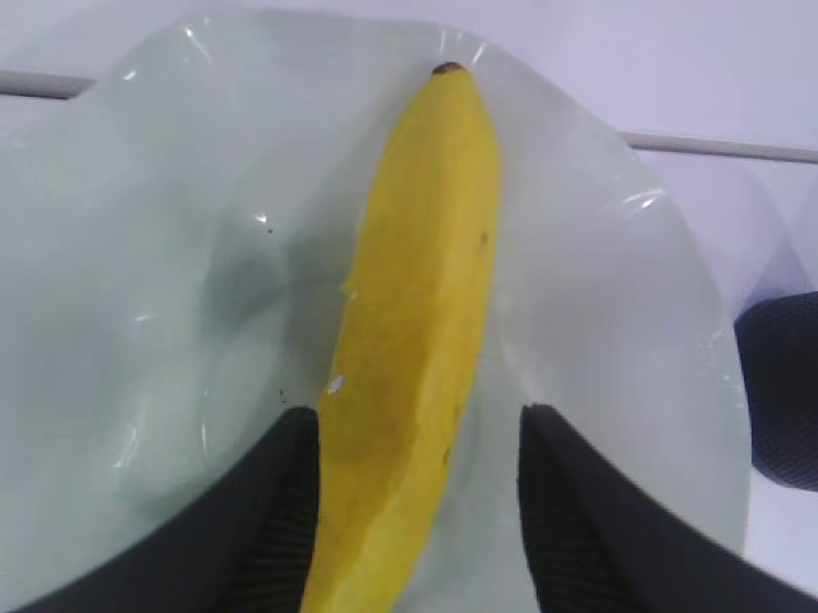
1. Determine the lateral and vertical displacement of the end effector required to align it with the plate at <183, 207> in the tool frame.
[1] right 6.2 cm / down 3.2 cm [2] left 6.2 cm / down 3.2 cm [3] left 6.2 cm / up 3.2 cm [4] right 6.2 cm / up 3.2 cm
3
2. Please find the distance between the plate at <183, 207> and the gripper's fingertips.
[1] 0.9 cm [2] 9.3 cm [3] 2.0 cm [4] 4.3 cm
2
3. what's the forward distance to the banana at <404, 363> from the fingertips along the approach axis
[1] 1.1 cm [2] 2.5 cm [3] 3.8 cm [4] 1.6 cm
3
